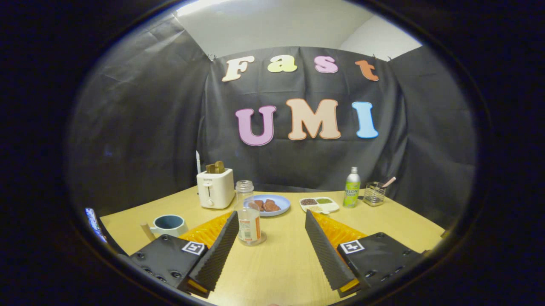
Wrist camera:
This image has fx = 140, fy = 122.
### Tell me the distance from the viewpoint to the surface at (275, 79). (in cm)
Somewhere near 90.2 cm.

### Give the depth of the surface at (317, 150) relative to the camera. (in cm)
It's about 85.3 cm away.

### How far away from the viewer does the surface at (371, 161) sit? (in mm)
Estimated at 730 mm.

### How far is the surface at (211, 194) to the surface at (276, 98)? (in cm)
My estimate is 80.5 cm.

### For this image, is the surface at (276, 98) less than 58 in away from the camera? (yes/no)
Yes.

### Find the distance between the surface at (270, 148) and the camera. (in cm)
Roughly 91.4 cm.

